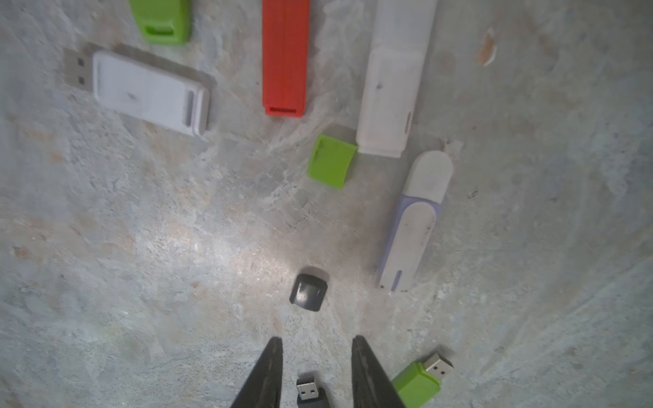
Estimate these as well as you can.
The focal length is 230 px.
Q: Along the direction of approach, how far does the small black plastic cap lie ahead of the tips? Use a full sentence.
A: The axial distance from the jaws to the small black plastic cap is 31 millimetres.
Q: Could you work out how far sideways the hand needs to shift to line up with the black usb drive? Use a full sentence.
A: The left/right gap between the gripper fingers and the black usb drive measures 5 millimetres left.
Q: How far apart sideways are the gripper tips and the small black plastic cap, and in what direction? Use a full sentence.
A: The off-center distance of the small black plastic cap from the gripper centerline is 6 millimetres left.
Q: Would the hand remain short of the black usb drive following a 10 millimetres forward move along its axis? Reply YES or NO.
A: YES.
